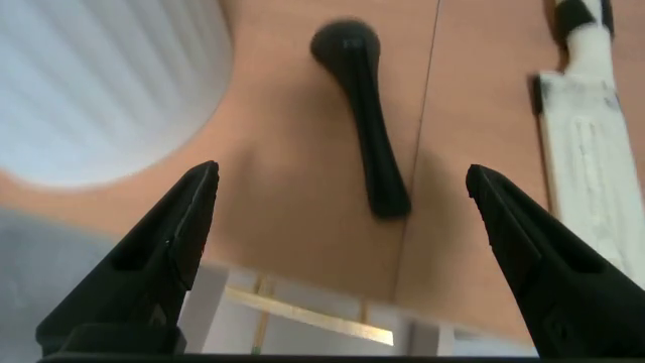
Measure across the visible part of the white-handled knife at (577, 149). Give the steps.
Physical size ~ 4.9 cm
Endpoints: (543, 156), (629, 141)
Apparent size = sqrt((629 - 543)**2 + (156 - 141)**2) = 87 px
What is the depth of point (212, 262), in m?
0.16
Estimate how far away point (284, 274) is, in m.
0.16
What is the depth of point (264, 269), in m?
0.16
